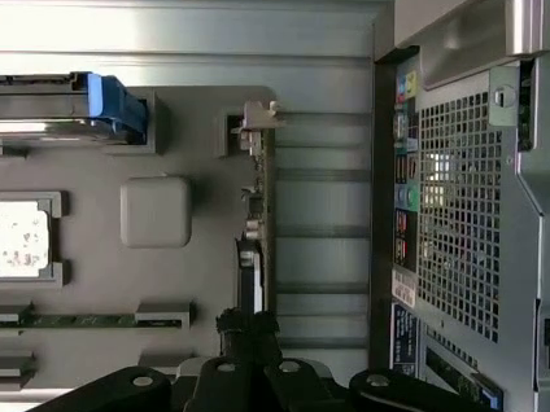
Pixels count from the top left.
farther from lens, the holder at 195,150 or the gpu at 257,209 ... The holder.
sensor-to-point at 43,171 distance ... 0.336 meters.
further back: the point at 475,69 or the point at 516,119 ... The point at 475,69.
